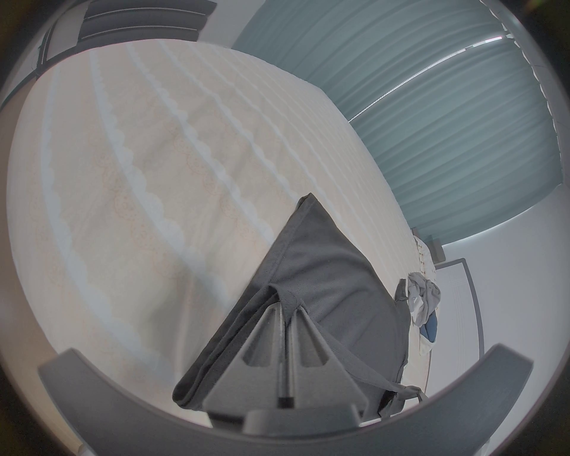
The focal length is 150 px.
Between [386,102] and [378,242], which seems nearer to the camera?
[378,242]

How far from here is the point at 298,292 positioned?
15.9 cm

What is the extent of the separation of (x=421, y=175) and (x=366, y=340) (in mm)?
1618

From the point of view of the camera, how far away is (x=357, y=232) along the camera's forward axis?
0.321 meters

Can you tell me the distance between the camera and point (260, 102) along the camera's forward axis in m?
0.260

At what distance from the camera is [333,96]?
3.568ft

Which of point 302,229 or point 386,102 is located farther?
point 386,102

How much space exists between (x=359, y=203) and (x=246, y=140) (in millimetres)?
323

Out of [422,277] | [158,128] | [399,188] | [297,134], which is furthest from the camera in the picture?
[399,188]

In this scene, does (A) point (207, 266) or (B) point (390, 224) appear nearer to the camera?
(A) point (207, 266)

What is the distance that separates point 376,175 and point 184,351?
1.022 m

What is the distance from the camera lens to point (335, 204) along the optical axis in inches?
11.52

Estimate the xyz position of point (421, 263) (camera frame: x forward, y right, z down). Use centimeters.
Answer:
(96.5, 110.9, 28.6)

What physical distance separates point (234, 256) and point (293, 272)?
0.066 metres

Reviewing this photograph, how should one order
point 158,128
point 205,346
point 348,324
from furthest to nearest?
point 348,324
point 158,128
point 205,346

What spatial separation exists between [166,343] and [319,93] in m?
1.239

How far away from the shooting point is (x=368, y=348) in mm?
198

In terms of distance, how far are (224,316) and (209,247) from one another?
0.192 ft

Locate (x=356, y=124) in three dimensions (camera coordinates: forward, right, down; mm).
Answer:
(1152, 661, -935)

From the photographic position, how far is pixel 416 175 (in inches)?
44.46

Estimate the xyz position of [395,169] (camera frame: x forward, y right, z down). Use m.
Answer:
(1.210, 1.055, -0.555)

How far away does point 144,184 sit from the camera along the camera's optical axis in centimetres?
10.0

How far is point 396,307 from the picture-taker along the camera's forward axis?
0.342 m
